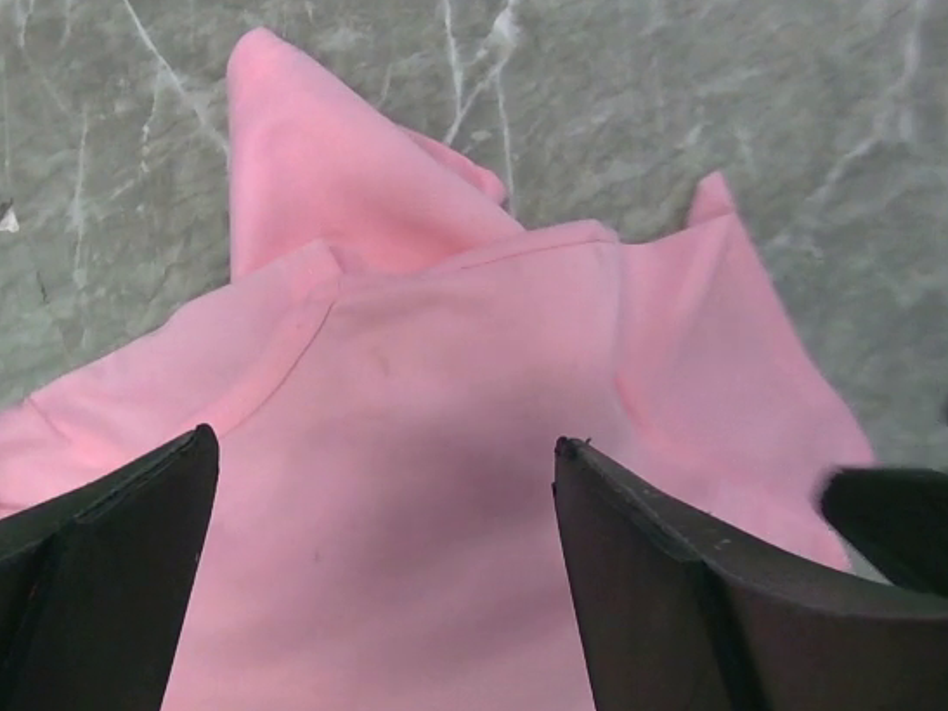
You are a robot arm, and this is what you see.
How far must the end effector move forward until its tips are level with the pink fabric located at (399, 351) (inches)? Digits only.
3.0

